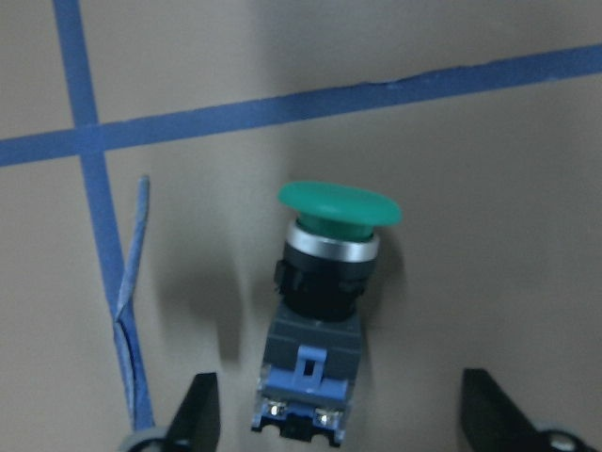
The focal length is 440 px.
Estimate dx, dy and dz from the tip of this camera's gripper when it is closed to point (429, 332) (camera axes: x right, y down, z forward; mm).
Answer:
(36, -17, 9)

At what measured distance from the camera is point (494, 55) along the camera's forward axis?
0.154m

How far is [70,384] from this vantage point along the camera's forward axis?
0.181m

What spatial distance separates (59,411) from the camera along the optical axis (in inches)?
7.19

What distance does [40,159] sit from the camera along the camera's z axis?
0.548 ft

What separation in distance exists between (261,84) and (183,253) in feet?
0.234

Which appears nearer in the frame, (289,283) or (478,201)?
(289,283)

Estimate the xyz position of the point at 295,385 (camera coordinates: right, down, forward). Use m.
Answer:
(-0.003, 0.050, 0.135)

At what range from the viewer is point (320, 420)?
0.453 feet

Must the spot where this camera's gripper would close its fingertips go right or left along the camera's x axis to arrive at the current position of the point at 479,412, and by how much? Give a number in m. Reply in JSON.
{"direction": "right", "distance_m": 0.044}

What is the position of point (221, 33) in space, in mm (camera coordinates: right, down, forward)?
(-30, -70, 158)

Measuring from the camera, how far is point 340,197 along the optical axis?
0.136 m

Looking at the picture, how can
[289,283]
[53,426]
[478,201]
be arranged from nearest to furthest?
1. [289,283]
2. [478,201]
3. [53,426]

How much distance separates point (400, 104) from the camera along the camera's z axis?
0.159 metres

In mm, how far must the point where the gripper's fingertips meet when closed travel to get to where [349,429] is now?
30

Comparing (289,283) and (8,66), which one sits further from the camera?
(8,66)

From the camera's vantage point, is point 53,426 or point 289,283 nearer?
point 289,283

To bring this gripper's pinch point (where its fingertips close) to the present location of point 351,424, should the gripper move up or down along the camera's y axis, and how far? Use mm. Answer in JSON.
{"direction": "down", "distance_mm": 22}

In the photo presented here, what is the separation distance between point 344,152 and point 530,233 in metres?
0.075

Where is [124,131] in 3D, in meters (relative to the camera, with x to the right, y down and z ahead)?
(-0.068, -0.035, 0.164)

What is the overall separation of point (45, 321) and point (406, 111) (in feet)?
0.544

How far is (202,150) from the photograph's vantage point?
16.4cm

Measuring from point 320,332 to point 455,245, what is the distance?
2.56 inches

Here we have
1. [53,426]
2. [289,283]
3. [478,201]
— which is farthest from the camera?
[53,426]

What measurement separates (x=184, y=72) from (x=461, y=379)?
0.158 m

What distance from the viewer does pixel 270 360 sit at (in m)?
0.137

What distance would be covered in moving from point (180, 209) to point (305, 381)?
0.264 feet
